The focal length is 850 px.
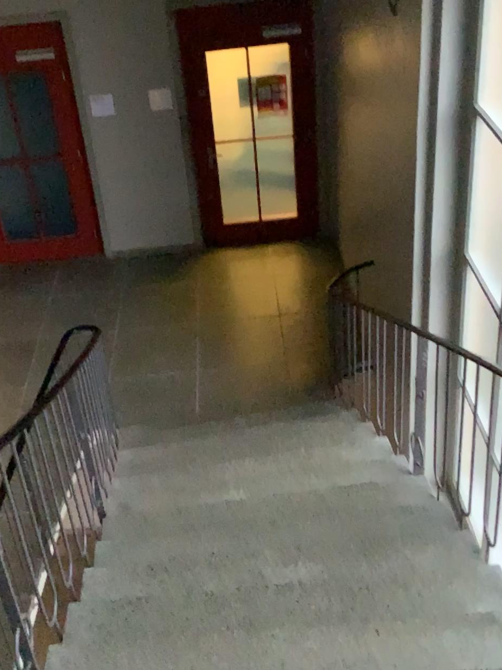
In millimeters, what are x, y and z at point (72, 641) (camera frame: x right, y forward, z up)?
(-620, 3043, -1053)

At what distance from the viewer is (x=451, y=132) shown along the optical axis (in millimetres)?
4343

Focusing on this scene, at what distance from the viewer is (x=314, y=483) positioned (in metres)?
4.44

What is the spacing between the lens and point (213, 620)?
309cm

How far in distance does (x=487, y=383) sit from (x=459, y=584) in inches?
29.9

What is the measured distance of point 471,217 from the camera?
173 inches

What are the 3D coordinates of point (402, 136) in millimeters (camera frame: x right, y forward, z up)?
(853, 4741, 1109)

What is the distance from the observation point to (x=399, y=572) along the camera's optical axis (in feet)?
11.1

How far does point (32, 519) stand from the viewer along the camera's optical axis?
3014 millimetres

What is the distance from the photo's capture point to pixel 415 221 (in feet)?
15.5

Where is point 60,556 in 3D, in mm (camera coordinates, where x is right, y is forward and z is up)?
(-679, 3097, -783)

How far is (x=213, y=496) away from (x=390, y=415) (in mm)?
1160

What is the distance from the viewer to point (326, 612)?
3088 millimetres

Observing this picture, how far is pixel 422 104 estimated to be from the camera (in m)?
4.42
